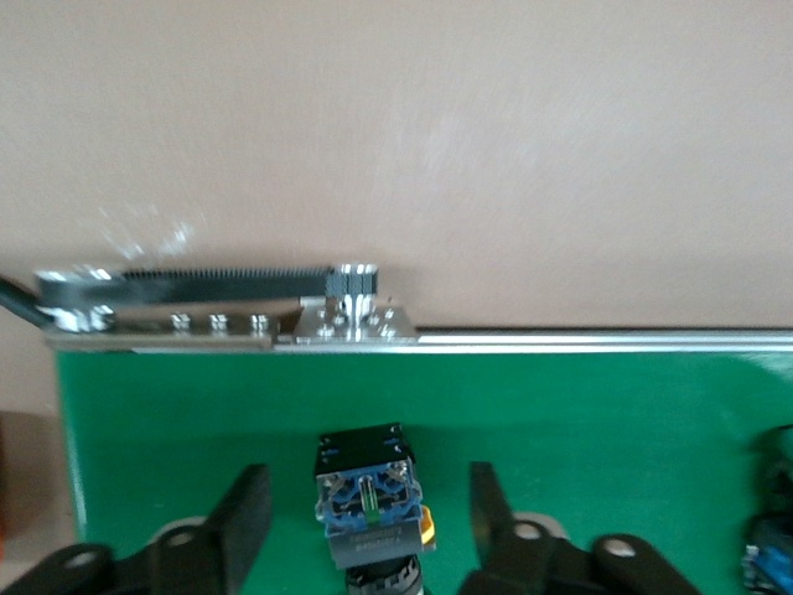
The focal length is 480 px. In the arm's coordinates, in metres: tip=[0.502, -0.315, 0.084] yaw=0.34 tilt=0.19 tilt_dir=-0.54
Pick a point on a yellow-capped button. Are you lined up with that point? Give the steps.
Yellow-capped button: pixel (371, 508)
Going straight down, the gripper lands at: (369, 478)
Gap right in the image ≈ 0.000 m
Gap up in the image ≈ -0.009 m
Image right, in the arm's axes = (cos(yaw), sin(yaw)) = (cos(0.34), sin(0.34)) = (0.943, 0.333)
Image up, in the arm's axes = (-sin(yaw), cos(yaw)) = (-0.333, 0.943)
Move = gap right × image right + gap up × image up = 0.000 × (0.943, 0.333) + (-0.009) × (-0.333, 0.943) = (0.003, -0.008) m
Goal = tip + move = (0.502, -0.315) + (0.003, -0.008) = (0.505, -0.323) m
Length of the move = √(0.003² + (-0.008)²) = 0.009 m
Lined up (within 0.02 m)? 0.009 < 0.02, so yes
